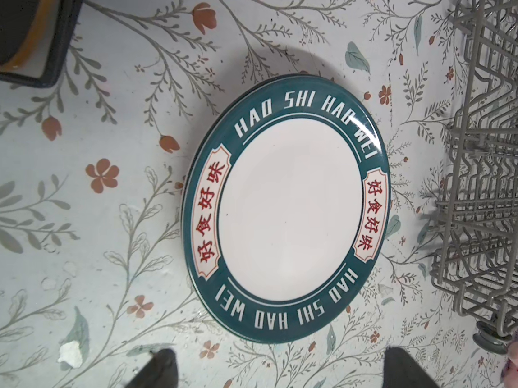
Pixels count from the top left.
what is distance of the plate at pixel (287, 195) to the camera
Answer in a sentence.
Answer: It's roughly 21.9 cm from the lens.
